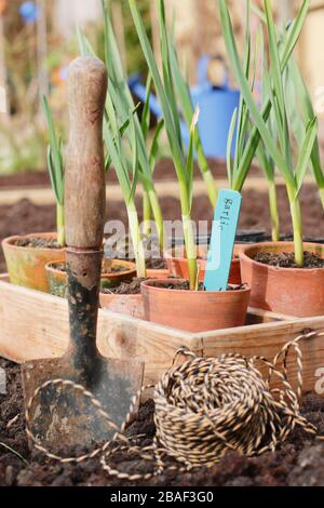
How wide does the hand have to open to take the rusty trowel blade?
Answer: 3 inches
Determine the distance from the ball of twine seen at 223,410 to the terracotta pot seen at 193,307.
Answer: 6 inches
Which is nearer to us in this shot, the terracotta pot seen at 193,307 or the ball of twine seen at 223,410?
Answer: the ball of twine
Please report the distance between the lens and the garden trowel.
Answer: 36 inches
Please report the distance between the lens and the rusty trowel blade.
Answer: 37 inches
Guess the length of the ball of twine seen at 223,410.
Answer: 4 inches
